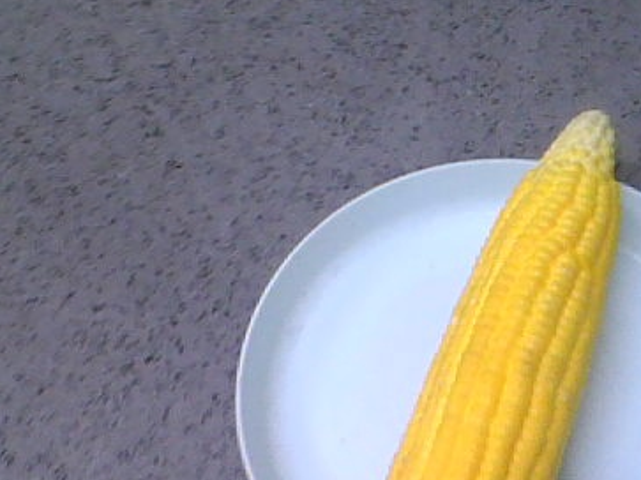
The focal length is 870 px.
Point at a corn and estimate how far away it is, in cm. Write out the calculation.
Position in the image: (488, 433)
Endpoints: (449, 328), (585, 382)
Apparent size = sqrt((585 - 449)^2 + (382 - 328)^2) = 146 px
Physical size: about 4.8 cm
Depth = focal length * physical size / apparent size = 870 * 4.8 / 146 = 28.6 cm
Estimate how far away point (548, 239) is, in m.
0.292
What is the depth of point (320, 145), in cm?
37.2
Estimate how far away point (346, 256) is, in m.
0.345
